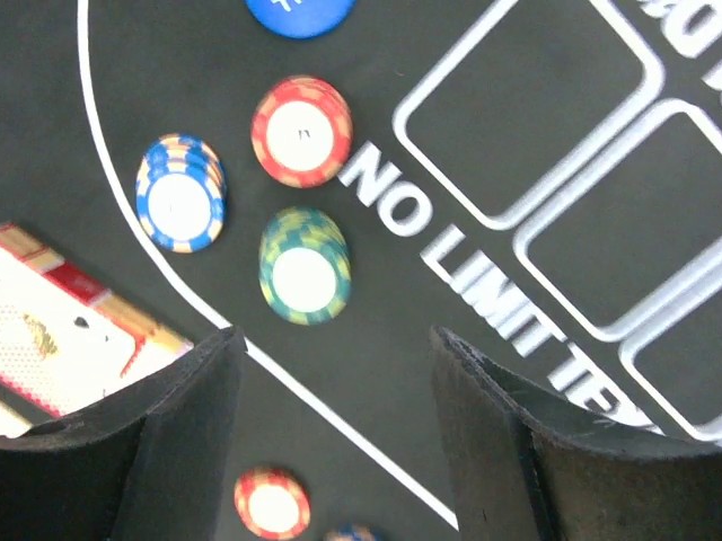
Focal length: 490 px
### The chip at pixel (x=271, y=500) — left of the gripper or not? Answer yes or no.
yes

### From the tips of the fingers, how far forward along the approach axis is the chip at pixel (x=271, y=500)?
0.5 inches

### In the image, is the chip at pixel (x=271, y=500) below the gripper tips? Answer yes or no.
yes

